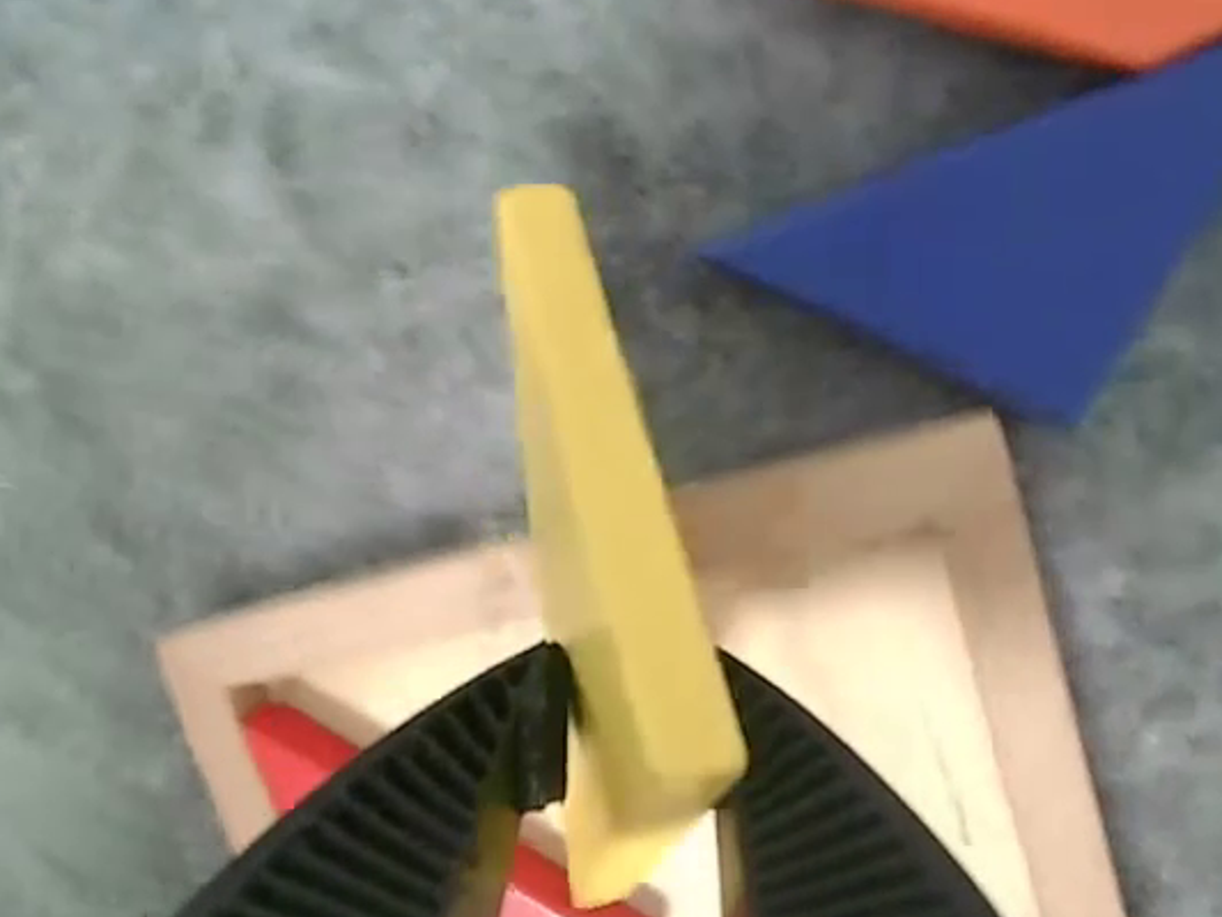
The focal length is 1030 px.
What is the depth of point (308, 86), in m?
0.14
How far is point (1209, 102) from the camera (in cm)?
10.7
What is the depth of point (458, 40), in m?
0.13
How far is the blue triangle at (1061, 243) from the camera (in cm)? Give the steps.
Actual size ≈ 2.8 cm
Edges: (1015, 126), (1110, 368)
Size in the image = √((1110 − 1015)² + (368 − 126)²) = 260 px
Distance = focal length × actual size ÷ size in the image = 1030 × 2.8 ÷ 260 = 11.1 cm
